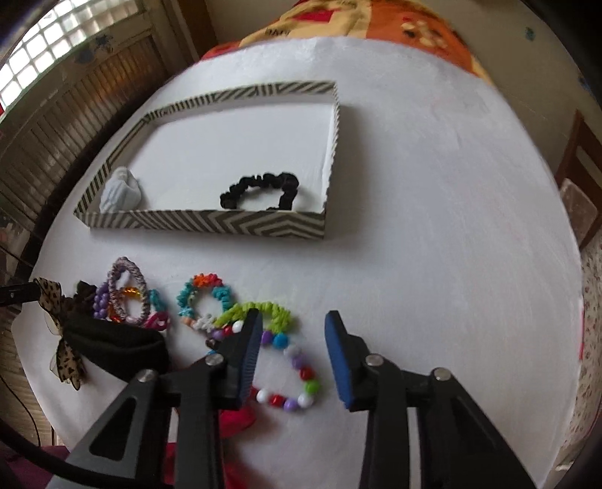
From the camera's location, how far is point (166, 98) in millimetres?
362

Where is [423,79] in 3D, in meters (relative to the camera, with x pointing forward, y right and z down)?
(0.232, 0.206, -0.275)

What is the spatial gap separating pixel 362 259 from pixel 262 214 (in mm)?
79

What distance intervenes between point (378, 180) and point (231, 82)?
321 millimetres

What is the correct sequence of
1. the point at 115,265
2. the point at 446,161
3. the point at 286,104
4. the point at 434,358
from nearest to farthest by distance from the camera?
1. the point at 434,358
2. the point at 115,265
3. the point at 446,161
4. the point at 286,104

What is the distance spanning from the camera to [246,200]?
7.86 inches

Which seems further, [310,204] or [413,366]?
[310,204]

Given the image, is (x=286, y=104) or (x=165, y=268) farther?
(x=286, y=104)

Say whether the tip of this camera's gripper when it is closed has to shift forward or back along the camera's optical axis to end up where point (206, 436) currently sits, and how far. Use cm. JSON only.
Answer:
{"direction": "back", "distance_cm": 8.8}

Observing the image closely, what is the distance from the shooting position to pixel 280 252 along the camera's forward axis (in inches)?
6.91

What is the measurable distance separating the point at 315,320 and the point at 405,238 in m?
0.095

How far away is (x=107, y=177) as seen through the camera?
25.1 centimetres

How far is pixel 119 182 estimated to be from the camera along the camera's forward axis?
0.646ft

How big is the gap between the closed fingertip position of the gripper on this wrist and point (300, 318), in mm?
24

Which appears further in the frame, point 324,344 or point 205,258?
point 205,258

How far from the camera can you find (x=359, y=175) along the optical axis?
0.200 m

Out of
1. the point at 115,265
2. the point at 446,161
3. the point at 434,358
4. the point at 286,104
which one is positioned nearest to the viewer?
the point at 434,358

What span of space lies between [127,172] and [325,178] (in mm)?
254

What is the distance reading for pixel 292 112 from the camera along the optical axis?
0.852 feet

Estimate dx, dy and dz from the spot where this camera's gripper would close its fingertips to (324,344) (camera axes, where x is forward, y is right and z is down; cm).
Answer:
(1.4, 2.1, 2.1)

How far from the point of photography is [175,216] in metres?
0.171

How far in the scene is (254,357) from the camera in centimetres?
9.3

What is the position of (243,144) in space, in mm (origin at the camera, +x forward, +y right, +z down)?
(240, -55, -130)

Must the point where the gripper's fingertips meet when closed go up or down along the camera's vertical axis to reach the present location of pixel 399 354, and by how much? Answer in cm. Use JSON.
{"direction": "down", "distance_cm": 2.9}

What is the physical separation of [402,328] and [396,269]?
4.4 centimetres

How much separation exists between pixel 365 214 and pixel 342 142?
3.90 inches

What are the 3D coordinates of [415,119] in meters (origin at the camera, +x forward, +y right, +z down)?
(0.231, 0.163, -0.181)
